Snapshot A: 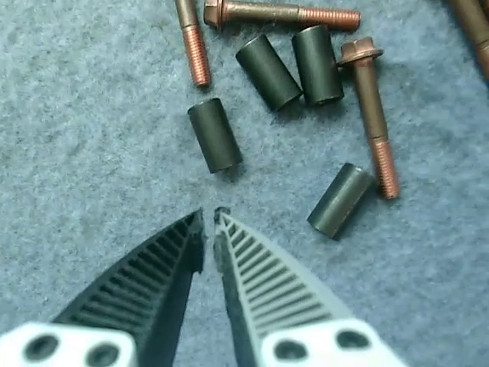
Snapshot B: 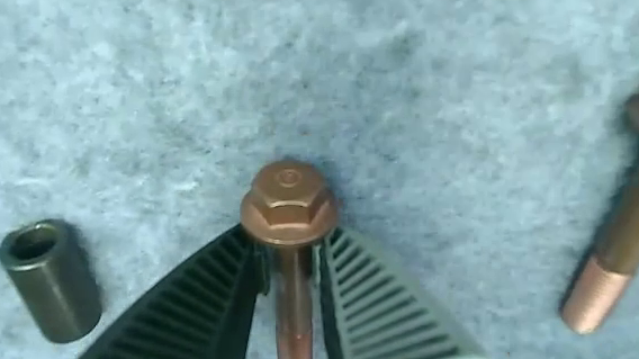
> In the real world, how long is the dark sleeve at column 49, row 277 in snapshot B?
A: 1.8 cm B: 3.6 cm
B
